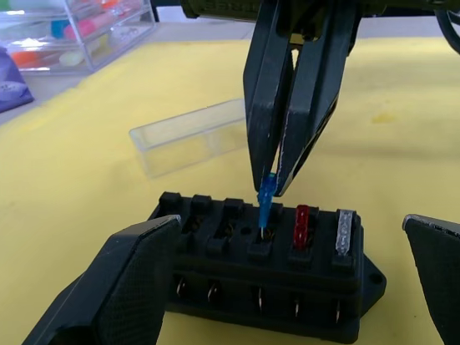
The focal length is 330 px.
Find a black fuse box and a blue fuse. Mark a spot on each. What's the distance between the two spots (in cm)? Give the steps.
Black fuse box: at (245, 292), depth ~ 12.7 cm
Blue fuse: at (265, 205), depth ~ 11.8 cm
Offset across the image ~ 3.5 cm
Depth offset = 12.7 - 11.8 = 0.9 cm
Distance = sqrt(offset across the image**2 + depth offset**2) = sqrt(3.5**2 + 0.9**2) = 3.6 cm
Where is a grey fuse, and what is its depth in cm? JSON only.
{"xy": [345, 230], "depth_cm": 11.9}
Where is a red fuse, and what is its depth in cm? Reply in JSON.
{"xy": [302, 223], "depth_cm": 12.4}
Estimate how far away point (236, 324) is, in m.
0.131
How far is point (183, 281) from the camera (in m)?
0.131
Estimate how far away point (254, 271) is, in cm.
11.9
